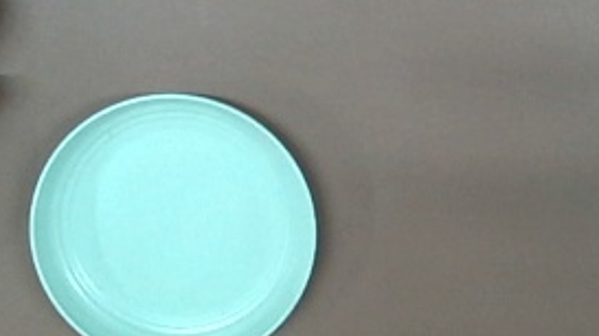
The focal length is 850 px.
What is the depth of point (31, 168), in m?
0.61
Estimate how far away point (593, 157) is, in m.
0.62
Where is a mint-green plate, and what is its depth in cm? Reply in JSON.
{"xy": [174, 227], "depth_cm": 61.1}
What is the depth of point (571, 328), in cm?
63.8
